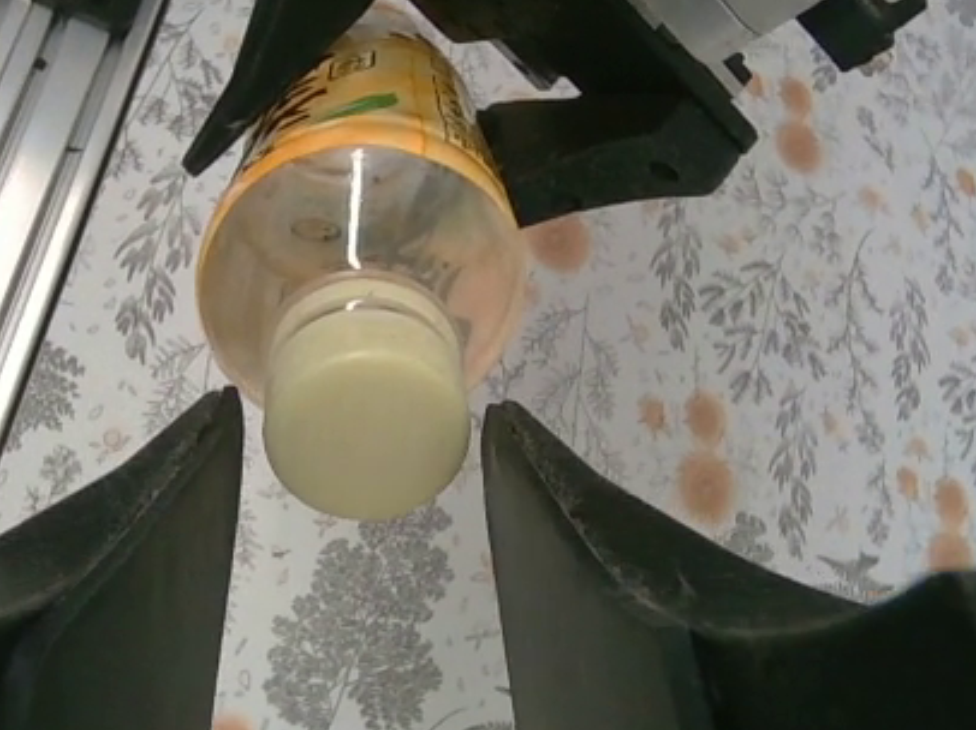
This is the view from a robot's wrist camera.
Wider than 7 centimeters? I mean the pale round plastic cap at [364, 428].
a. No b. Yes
a
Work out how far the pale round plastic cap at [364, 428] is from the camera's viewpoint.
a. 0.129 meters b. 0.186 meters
a
